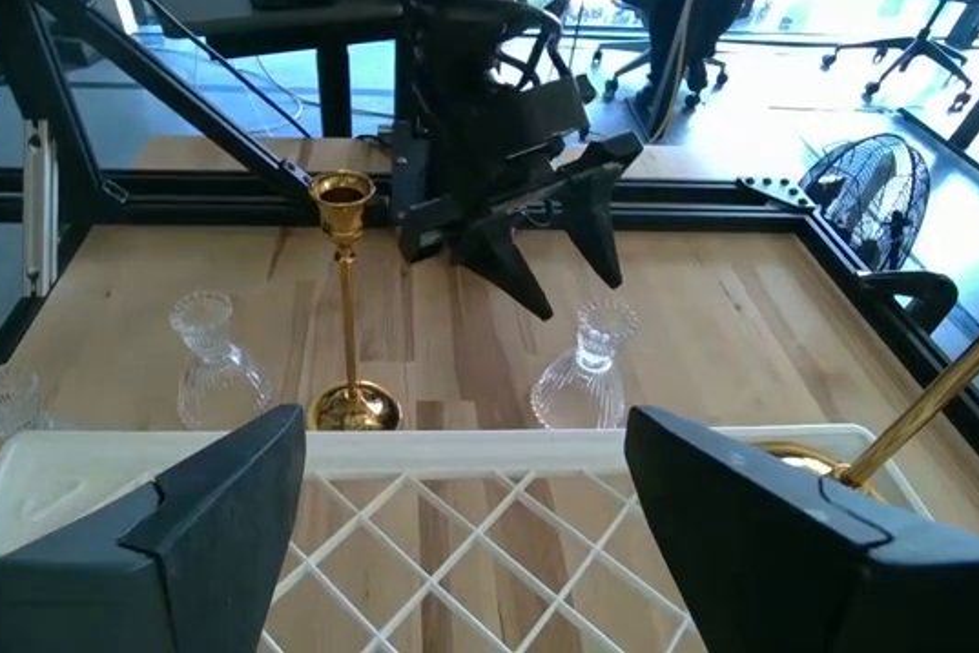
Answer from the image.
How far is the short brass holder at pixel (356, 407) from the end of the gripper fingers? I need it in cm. 32.2
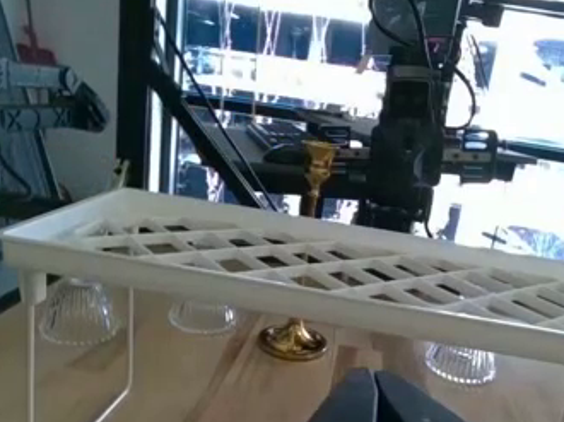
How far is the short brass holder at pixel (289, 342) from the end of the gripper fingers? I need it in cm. 41.5
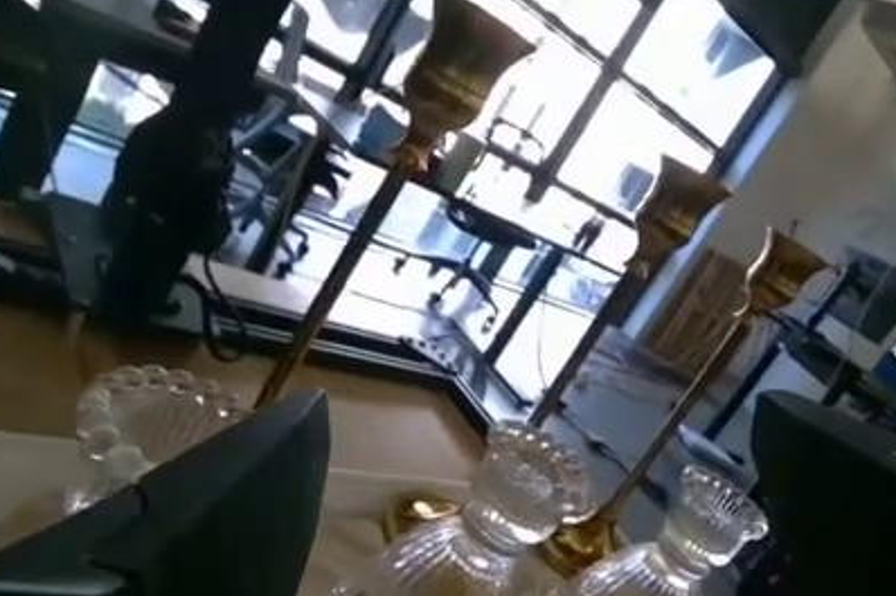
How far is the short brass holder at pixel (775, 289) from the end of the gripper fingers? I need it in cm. 26.1
